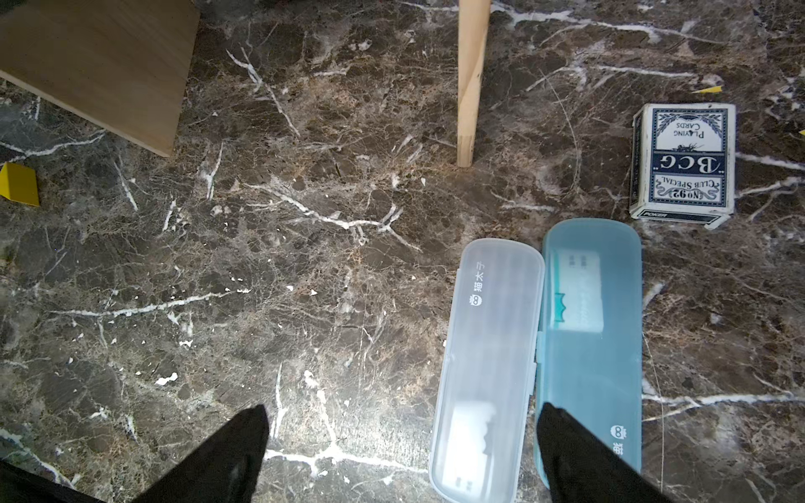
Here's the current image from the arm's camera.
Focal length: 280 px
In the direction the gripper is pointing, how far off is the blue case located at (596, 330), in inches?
5.0 in forward.
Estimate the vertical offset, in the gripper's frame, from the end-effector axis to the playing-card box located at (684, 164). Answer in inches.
Move 1.9 in up.
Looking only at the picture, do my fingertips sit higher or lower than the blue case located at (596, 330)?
In the picture, the fingertips appear lower than the blue case located at (596, 330).
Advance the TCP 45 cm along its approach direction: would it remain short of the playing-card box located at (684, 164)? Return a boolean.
False
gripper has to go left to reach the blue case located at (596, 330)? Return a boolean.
False
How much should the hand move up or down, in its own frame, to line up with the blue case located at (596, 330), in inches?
You'd move 2.7 in down.
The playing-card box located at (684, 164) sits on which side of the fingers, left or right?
That's right.
